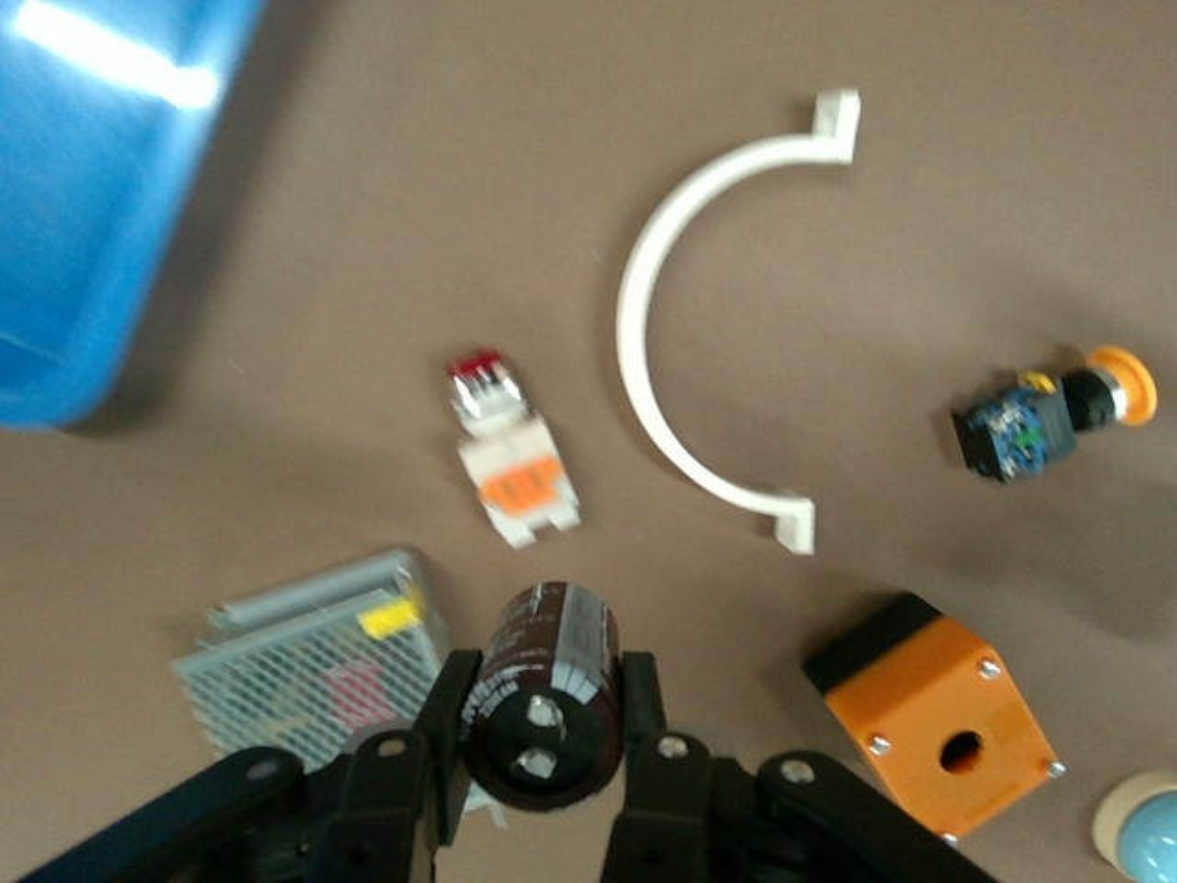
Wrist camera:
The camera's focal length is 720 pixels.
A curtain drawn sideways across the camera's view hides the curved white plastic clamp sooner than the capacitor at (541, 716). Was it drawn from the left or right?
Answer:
Right
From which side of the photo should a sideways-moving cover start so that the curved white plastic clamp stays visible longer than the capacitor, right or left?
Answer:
Left
